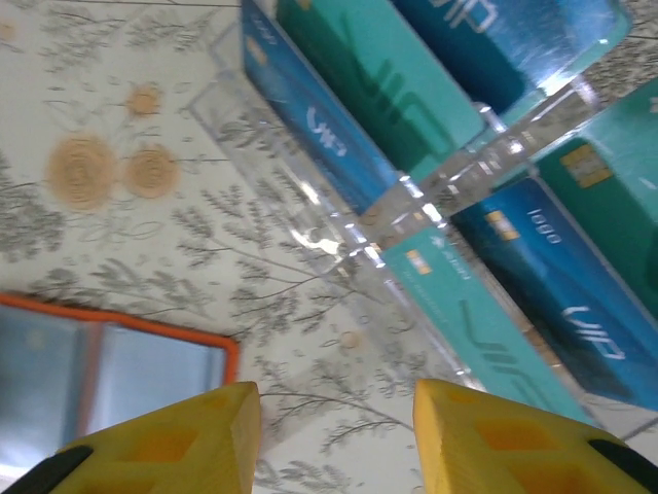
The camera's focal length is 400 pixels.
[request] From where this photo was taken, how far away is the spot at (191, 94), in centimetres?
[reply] 21.2
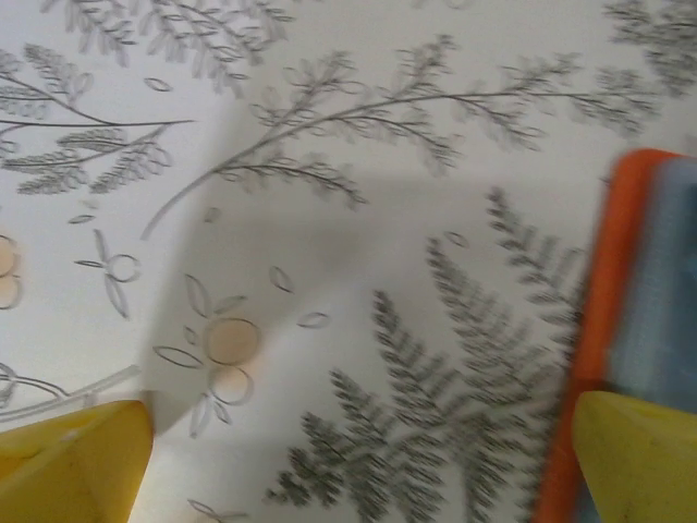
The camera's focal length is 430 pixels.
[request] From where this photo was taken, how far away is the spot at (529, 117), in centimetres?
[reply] 10.5
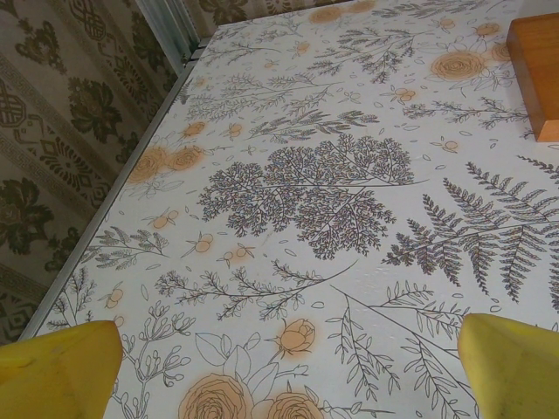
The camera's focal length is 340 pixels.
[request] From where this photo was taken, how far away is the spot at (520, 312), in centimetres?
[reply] 16.0
